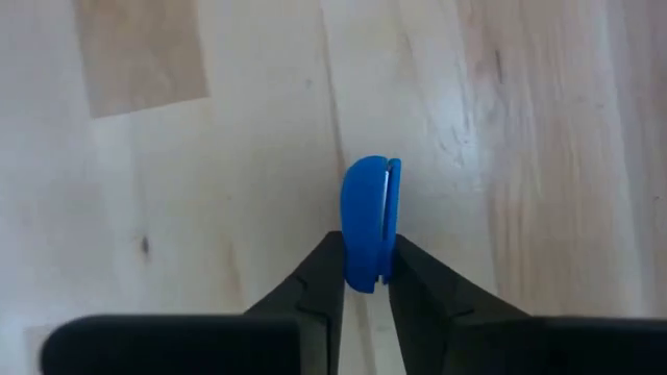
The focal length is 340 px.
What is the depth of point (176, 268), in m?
0.123
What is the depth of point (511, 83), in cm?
10.7
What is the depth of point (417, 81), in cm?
11.0
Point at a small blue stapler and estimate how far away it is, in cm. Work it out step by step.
Position in the image: (369, 221)
Endpoints: (361, 291), (373, 155)
Apparent size = sqrt((373 - 361)^2 + (291 - 155)^2) = 137 px
Real size ≈ 3.8 cm
Distance from the camera = focal length * real size / apparent size = 340 * 3.8 / 137 = 9.4 cm
